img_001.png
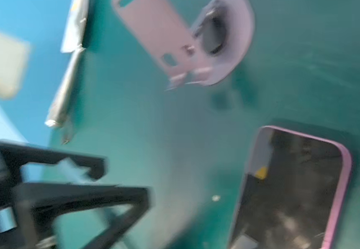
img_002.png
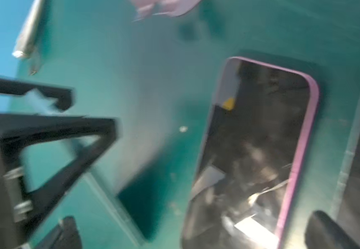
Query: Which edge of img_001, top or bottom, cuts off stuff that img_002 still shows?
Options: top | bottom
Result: bottom
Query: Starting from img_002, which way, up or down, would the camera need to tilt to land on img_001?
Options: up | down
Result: up
